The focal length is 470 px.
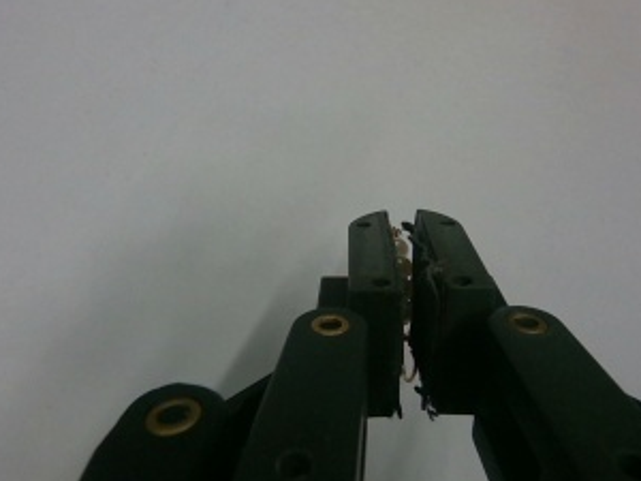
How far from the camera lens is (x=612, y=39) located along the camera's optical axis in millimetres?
210

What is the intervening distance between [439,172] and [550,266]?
0.167 ft

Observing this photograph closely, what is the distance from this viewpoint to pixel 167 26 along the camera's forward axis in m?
0.20

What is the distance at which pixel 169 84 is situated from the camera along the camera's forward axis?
181 mm

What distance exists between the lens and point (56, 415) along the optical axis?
0.409 feet

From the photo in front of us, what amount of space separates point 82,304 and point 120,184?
0.04 metres

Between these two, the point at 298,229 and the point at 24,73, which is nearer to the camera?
the point at 298,229

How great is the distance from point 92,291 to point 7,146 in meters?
0.07

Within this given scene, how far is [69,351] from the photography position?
0.13m

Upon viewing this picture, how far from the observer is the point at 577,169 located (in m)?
0.17

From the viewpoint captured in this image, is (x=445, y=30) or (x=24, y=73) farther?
(x=445, y=30)

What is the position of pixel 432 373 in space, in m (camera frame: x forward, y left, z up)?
(0.079, -0.019, -0.023)

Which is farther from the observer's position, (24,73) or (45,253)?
(24,73)

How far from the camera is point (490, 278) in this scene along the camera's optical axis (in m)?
0.08

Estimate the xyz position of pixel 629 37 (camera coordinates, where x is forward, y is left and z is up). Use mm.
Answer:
(211, -150, 99)

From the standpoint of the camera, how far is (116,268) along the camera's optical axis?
0.14 m

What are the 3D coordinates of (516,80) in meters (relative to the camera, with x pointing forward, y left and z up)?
(0.193, -0.085, 0.069)

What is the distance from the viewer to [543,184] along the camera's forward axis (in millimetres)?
167

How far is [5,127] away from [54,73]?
2.8 cm

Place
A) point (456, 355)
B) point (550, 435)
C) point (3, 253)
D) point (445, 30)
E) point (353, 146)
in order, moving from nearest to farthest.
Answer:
point (550, 435) → point (456, 355) → point (3, 253) → point (353, 146) → point (445, 30)

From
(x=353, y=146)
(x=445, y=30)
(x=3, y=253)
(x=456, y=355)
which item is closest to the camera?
(x=456, y=355)

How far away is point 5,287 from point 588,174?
0.20 meters

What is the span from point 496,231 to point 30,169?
158mm
